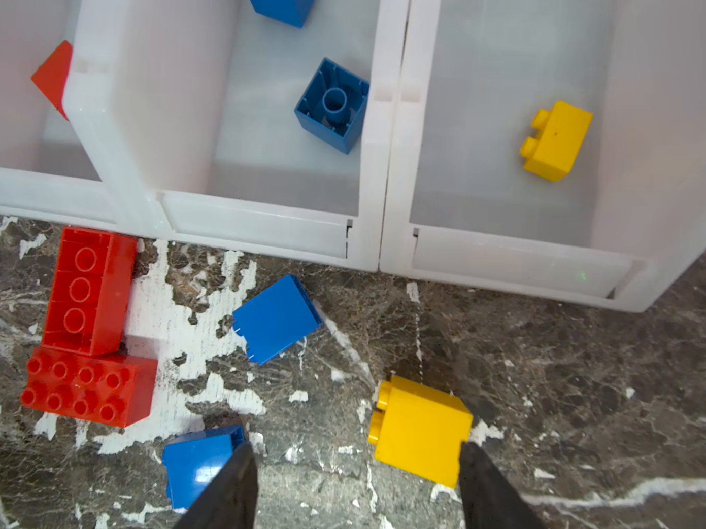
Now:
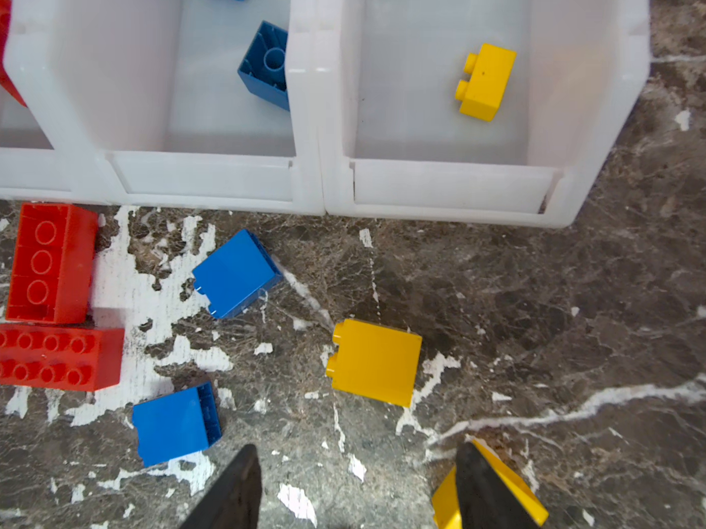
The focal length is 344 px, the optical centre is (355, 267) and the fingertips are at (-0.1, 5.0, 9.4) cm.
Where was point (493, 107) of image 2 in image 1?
[563, 171]
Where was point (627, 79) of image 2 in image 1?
out of view
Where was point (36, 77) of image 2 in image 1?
[93, 117]
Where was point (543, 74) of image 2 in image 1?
[621, 142]
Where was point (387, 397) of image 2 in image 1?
[432, 473]
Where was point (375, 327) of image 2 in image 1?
[419, 391]
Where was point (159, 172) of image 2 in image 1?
[209, 215]
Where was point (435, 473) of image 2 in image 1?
out of view
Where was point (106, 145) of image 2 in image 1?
[157, 184]
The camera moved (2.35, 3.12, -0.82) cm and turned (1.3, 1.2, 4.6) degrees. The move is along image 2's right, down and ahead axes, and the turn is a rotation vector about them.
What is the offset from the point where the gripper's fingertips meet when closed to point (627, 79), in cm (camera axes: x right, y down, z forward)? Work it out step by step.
In image 1: out of view, so can't triangulate
Depth ≈ 12.1 cm
Right of the camera ≈ 9.6 cm
Down from the camera ≈ -6.3 cm
Offset = (right, down, depth) - fingertips = (9.6, -6.3, 12.1) - (-0.1, 5.0, 9.4) = (9.7, -11.3, 2.7) cm
Between the fingers? no
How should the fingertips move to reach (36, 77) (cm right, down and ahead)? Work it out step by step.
In image 1: (93, 117)
Lens distortion: small
Corrected for the turn = (93, 117) rotated by (-1.3, -1.2, -4.6) degrees = (73, 146)
Parallax in y = 146 - 77 = 69 px
Pixels from centre = 146 - 267 = -121 px
Depth = (focal length · move down - pixels from centre · move ahead) / parallax = (344 · 3.12 - (-121) · (-0.82)) / 69 = (1073.28 - 99.22) / 69 = 974.06 / 69 = 14.1 cm
Right of the camera ≈ -13.2 cm
Down from the camera ≈ -7.4 cm
Offset = (right, down, depth) - fingertips = (-13.2, -7.4, 14.1) - (-0.1, 5.0, 9.4) = (-13.1, -12.4, 4.7) cm
Between the fingers? no
